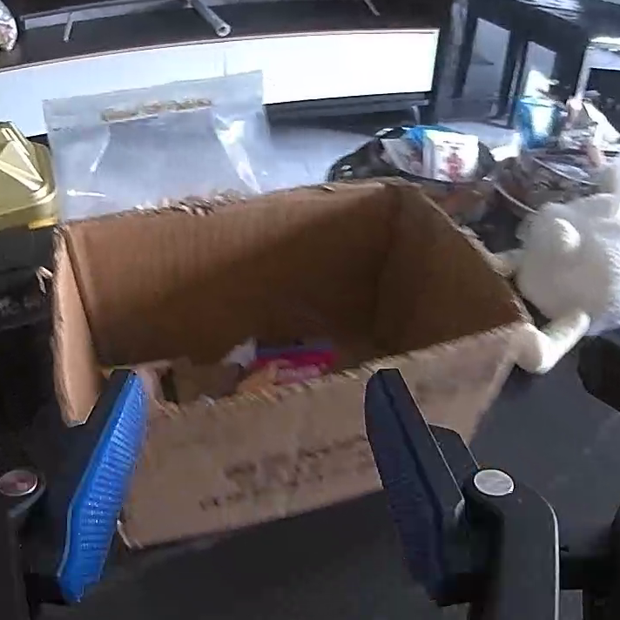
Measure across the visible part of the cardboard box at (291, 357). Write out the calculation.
Real size ≈ 20.1 cm
Endpoints: (268, 195), (314, 508)
Apparent size = √((314 − 268)² + (508 − 195)²) = 316 px
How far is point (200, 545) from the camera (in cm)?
29.8
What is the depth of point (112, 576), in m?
0.277
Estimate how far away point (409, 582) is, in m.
0.273
